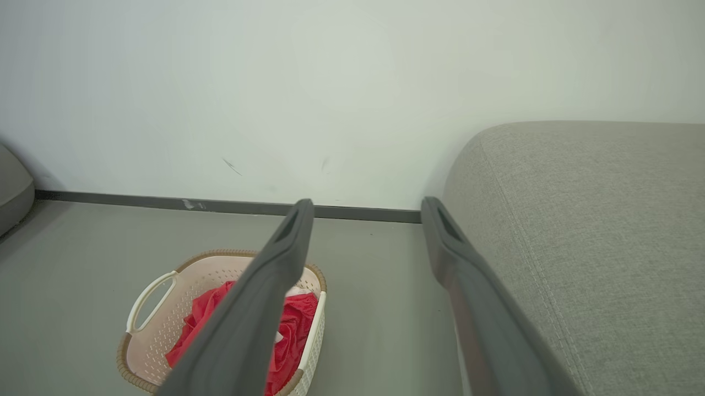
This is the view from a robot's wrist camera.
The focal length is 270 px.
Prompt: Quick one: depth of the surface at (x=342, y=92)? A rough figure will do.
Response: 52 cm.

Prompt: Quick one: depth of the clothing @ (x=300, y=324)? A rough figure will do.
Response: 47 cm.

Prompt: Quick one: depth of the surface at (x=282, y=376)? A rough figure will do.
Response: 38 cm.

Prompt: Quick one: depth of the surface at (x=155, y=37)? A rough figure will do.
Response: 51 cm.

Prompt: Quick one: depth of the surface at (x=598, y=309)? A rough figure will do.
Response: 19 cm.

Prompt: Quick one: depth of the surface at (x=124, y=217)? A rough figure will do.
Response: 83 cm.

